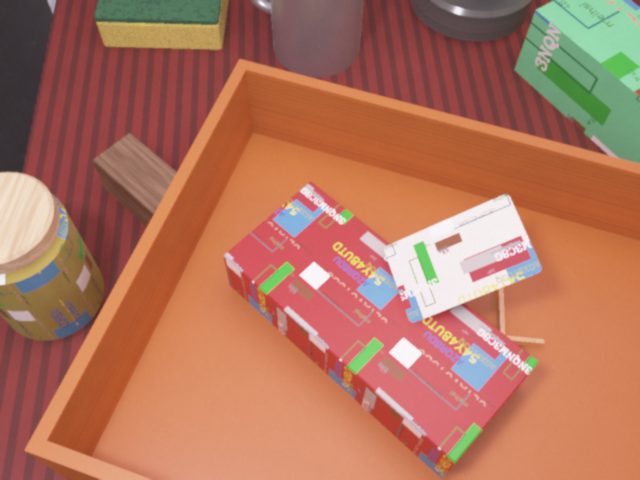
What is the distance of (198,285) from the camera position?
0.493m

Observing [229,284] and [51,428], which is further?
[229,284]

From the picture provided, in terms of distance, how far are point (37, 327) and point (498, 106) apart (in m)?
0.401

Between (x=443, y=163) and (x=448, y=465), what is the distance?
223 millimetres

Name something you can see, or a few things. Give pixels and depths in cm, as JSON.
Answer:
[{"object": "box", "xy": [371, 328], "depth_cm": 42.9}, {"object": "card", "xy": [462, 258], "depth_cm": 42.8}]

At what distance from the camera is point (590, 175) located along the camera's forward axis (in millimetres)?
476

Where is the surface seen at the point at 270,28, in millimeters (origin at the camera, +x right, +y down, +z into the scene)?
(-45, -193, 630)

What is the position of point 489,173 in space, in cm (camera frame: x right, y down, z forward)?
(12.5, -4.9, 50.9)

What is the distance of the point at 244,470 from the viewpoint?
429 mm

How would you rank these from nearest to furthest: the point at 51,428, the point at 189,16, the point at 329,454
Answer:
the point at 51,428
the point at 329,454
the point at 189,16

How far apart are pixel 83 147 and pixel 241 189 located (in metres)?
0.137

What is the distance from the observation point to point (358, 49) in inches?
23.94

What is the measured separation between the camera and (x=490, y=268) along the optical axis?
42.0cm

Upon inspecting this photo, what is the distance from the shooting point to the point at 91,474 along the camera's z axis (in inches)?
14.07

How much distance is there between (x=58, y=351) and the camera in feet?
1.543

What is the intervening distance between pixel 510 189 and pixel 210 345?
24.8 cm

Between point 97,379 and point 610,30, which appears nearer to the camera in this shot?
point 97,379

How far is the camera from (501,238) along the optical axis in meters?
0.422
